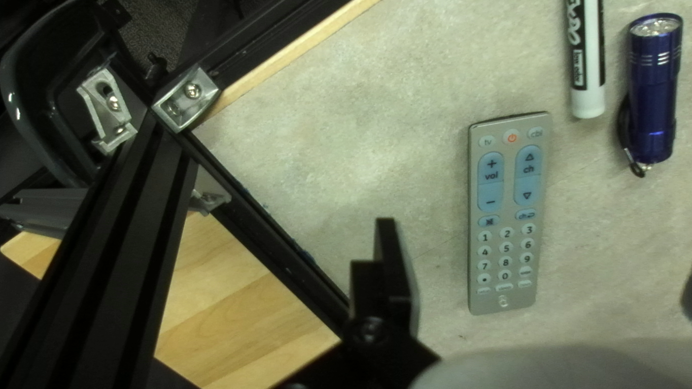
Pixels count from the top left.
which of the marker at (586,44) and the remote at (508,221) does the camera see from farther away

The remote

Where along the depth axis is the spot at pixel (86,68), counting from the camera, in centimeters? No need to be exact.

32 centimeters

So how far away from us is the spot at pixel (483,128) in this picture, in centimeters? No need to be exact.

31 centimeters

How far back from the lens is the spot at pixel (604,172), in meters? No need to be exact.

0.36 meters

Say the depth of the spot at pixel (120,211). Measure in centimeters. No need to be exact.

21 centimeters

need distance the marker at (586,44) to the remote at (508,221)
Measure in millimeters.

114 millimeters

